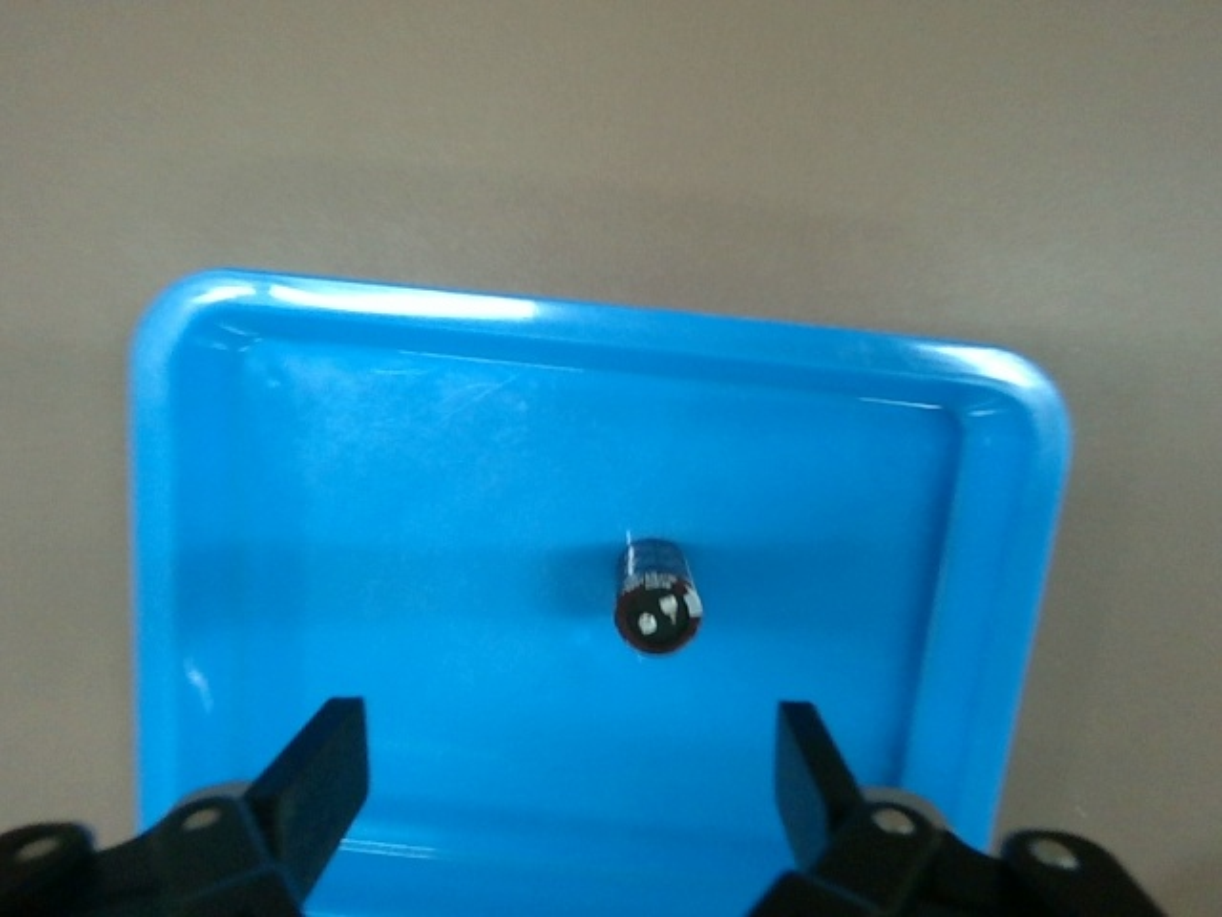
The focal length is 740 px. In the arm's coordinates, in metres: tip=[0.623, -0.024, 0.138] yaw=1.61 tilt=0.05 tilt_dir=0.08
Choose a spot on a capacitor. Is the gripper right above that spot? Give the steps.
Capacitor: pixel (655, 595)
Spot straight below the gripper: (591, 574)
Offset right in the picture ≈ 0.024 m
Offset up in the picture ≈ 0.006 m (measured in the arm's xy plane; from this camera angle, the point appears below the landing spot)
Picture right, in the arm's axes = (cos(yaw), sin(yaw)) = (cos(1.61), sin(1.61)) = (-0.039, 0.999)
Picture up, in the arm's axes = (-sin(yaw), cos(yaw)) = (-0.999, -0.039)
Move = offset right × picture right + offset up × picture up = 0.024 × (-0.039, 0.999) + 0.006 × (-0.999, -0.039) = (-0.007, 0.024) m
New position = tip + move = (0.623, -0.024) + (-0.007, 0.024) = (0.616, 0.000) m
Length of the move = √((-0.007)² + 0.024²) = 0.025 m
Lined up (within 0.02 m)? 0.025 ≥ 0.02, so no
